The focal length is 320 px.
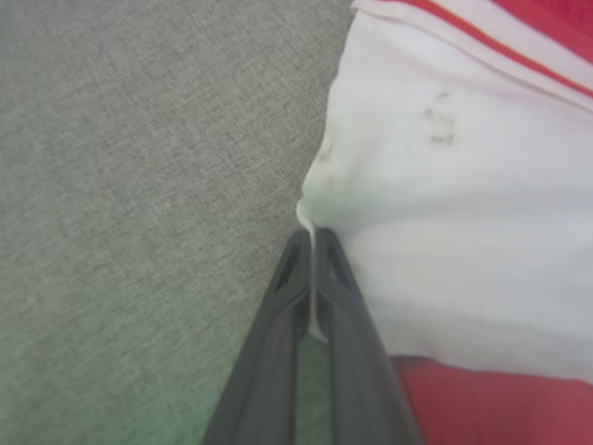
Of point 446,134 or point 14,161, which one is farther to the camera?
point 14,161

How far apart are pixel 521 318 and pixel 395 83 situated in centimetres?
7.6

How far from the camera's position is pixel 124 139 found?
10.9 cm

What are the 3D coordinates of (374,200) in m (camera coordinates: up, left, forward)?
(0.006, -0.022, 0.088)

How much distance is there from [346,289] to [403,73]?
0.066 meters

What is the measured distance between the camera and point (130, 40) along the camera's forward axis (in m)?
0.117

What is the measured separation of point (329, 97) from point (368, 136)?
0.021m

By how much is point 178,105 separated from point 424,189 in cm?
8.3

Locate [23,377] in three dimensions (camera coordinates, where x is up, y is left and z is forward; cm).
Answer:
(-4.6, 8.1, 10.0)

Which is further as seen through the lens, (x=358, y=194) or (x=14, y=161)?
(x=14, y=161)

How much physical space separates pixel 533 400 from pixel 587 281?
0.120ft

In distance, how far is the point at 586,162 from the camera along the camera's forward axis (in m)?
0.083

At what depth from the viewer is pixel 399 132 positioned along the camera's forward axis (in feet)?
0.292

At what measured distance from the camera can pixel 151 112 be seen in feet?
0.360

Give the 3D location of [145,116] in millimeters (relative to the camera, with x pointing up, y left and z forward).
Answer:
(35, 50, 110)

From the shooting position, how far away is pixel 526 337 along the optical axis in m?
0.083

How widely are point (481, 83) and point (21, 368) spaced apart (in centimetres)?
16.3

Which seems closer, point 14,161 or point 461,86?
point 461,86

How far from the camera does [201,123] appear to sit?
0.349ft

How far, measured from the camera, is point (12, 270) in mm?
106

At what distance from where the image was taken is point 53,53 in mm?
121
